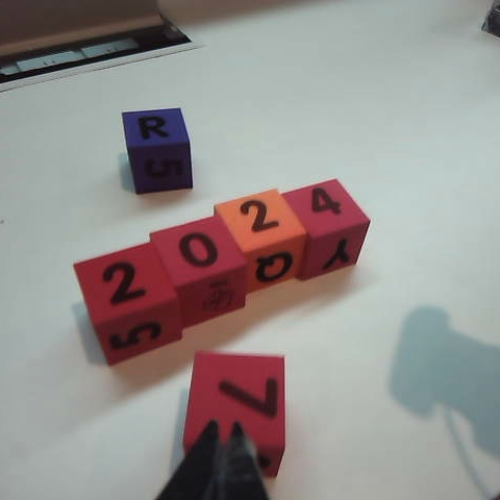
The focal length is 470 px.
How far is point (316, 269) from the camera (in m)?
0.36
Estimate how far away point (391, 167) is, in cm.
46.7
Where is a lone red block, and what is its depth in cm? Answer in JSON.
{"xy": [236, 407], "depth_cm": 24.3}
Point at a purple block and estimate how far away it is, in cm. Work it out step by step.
Pixel: (157, 149)
Edges: (154, 111), (162, 190)
Span in the image = sqrt((162 - 154)^2 + (190 - 111)^2) = 79 px
Physical span ≈ 6.8 cm
Distance from the camera = focal length * physical span / span in the image = 470 * 6.8 / 79 = 40.5 cm
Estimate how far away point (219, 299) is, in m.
0.32
